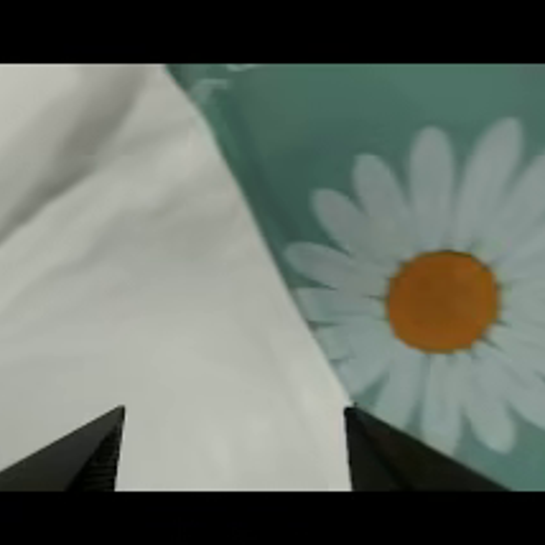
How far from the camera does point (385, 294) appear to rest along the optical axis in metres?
0.23

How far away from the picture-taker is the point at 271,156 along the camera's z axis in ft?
0.78

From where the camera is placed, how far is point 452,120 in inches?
8.30

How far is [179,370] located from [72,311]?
0.07m

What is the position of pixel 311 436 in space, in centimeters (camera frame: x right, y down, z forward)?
(1.8, 7.5, 26.3)

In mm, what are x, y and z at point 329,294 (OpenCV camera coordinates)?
(23, 9, 242)

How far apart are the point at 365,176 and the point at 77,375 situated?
0.19m

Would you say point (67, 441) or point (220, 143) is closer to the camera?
point (67, 441)

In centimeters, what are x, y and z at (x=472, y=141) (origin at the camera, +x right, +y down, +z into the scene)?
(6.8, -4.5, 21.0)

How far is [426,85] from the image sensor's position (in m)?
0.21

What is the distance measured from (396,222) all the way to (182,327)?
11.2 centimetres

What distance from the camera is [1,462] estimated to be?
0.36 meters

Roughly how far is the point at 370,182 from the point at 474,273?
5.1cm

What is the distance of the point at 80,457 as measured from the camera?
0.15 m

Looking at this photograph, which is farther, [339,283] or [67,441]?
[339,283]

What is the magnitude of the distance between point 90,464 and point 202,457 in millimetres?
146

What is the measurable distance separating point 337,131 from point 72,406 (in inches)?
8.28

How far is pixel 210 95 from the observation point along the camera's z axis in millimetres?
242

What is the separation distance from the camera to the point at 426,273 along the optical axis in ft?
0.74

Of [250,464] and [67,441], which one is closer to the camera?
[67,441]

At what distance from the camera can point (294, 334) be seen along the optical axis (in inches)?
10.05
